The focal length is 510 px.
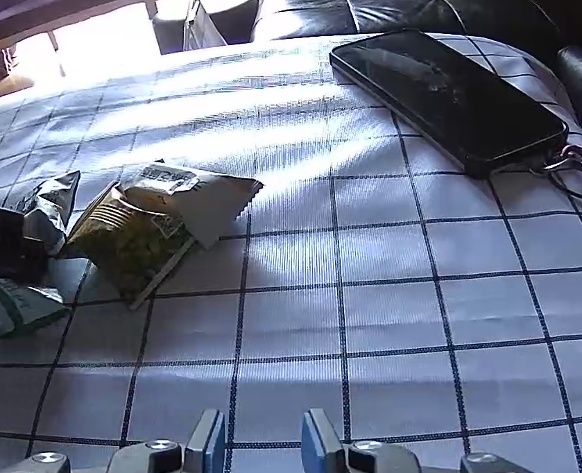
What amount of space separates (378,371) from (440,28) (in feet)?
3.686

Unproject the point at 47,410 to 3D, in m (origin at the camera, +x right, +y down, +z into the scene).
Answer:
(-0.100, 0.069, 0.186)

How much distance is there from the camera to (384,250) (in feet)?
0.753

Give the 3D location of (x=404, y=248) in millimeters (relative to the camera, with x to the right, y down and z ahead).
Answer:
(51, 5, 229)

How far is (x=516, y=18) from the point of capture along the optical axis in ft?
3.625

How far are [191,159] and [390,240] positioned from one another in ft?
0.433

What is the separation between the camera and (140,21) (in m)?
2.735

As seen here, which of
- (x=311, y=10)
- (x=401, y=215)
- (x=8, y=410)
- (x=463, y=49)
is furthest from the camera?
(x=311, y=10)

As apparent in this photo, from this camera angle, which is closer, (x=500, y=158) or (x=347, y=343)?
(x=347, y=343)

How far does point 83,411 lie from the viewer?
0.184 meters

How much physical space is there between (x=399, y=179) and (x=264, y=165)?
7.4 centimetres

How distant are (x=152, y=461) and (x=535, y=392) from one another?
5.69 inches

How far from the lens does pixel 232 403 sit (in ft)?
0.596

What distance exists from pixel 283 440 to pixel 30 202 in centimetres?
17.5

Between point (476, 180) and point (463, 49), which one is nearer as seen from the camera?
point (476, 180)

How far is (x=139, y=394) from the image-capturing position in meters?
0.188

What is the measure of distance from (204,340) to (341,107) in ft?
0.598

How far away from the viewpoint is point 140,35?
268.2cm

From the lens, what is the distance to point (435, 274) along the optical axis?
21.6cm

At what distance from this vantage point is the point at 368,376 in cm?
18.4

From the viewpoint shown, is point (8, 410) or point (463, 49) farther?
point (463, 49)

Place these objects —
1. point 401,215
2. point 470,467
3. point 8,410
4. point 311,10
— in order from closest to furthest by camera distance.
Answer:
point 470,467, point 8,410, point 401,215, point 311,10

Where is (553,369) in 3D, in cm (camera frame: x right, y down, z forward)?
(10.1, 4.8, 17.5)
